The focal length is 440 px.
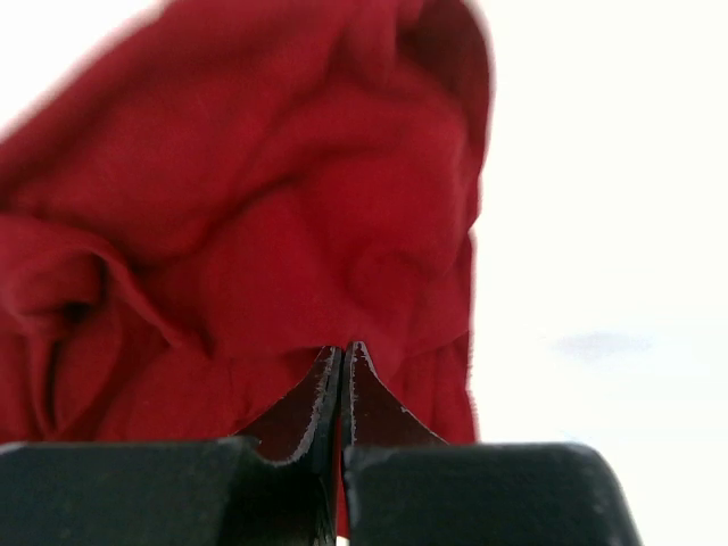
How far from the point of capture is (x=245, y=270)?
242 mm

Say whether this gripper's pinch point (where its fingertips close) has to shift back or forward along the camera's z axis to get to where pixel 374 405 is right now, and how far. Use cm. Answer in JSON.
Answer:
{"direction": "back", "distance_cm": 5.6}

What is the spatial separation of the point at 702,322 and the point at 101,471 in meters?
0.329

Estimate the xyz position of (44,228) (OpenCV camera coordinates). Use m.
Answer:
(-0.159, -0.024, 0.214)

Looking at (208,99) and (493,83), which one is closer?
(208,99)

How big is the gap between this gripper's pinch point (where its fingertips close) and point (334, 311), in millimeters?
84

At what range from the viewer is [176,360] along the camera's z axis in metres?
0.257

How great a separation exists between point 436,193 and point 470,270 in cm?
5.9

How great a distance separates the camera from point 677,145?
27.0cm

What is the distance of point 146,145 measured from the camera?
0.209 m

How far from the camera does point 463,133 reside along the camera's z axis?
0.809ft

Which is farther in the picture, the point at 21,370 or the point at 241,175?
the point at 21,370

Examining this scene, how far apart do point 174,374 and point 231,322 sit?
0.053m

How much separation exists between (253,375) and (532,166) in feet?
0.679

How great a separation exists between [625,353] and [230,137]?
26.0cm

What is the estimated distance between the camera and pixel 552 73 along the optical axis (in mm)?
269

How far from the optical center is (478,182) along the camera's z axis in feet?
0.880

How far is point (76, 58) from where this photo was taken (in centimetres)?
26.6

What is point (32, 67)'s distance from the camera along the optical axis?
10.47 inches

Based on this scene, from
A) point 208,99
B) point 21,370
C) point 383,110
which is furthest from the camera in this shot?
point 21,370

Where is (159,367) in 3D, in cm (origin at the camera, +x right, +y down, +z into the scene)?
(-12.6, 5.4, 26.2)

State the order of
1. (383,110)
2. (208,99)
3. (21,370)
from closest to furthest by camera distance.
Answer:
(208,99)
(383,110)
(21,370)

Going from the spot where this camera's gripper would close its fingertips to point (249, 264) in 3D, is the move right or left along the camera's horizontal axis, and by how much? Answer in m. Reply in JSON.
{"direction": "left", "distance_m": 0.058}

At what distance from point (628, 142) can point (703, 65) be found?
0.066 metres

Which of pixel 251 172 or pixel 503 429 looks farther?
pixel 503 429

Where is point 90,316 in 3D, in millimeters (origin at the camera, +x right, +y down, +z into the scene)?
(-162, 23, 253)

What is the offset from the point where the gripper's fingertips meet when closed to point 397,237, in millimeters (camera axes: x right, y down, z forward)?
(22, -45, 85)
